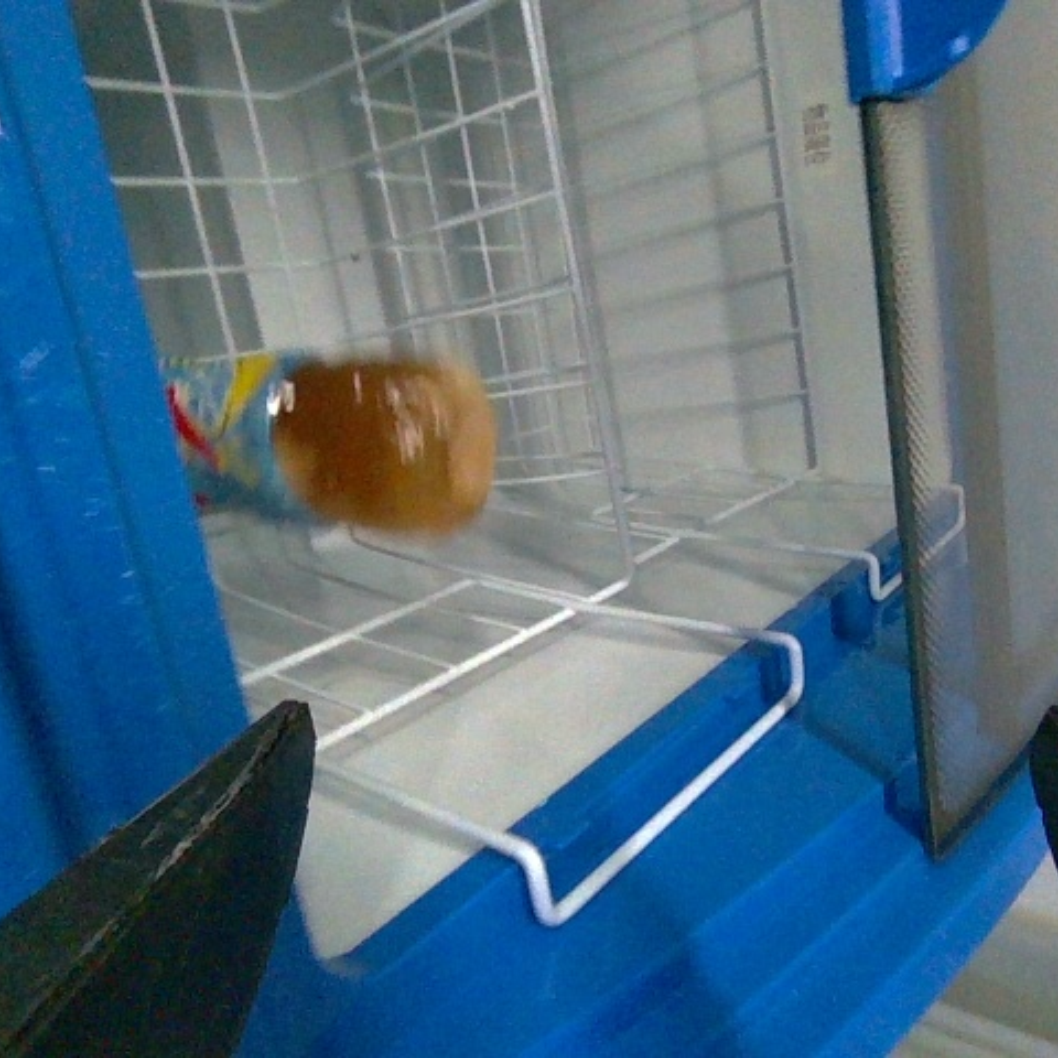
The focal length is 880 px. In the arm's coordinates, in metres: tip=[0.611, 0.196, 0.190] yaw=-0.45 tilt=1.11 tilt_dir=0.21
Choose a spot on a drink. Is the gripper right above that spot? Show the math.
Drink: pixel (340, 439)
Spot straight below the gripper: (174, 680)
Error right in the picture ≈ 0.117 m
Error up in the picture ≈ 0.066 m
Picture right, in the arm's axes = (cos(yaw), sin(yaw)) = (cos(-0.45), sin(-0.45)) = (0.900, -0.435)
Picture up, in the arm's axes = (-sin(yaw), cos(yaw)) = (0.435, 0.900)
Move = error right × picture right + error up × picture up = 0.117 × (0.900, -0.435) + 0.066 × (0.435, 0.900) = (0.134, 0.009) m
Target = tip + move = (0.611, 0.196) + (0.134, 0.009) = (0.745, 0.205) m
Length of the move = √(0.134² + 0.009²) = 0.134 m
Lined up (within 0.02 m)? 0.134 ≥ 0.02, so no
